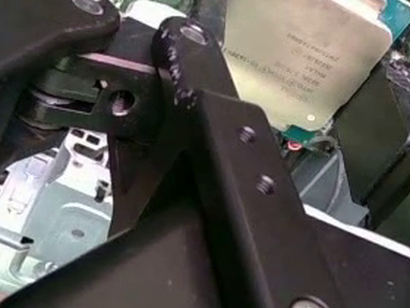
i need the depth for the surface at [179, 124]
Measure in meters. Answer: 0.092 m
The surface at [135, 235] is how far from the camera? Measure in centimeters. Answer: 7.4 cm
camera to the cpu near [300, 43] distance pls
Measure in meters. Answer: 0.142 m
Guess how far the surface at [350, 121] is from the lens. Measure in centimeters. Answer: 15.0 cm
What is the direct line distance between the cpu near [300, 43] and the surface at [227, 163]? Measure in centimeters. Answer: 7.3 cm
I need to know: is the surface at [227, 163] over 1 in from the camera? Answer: yes
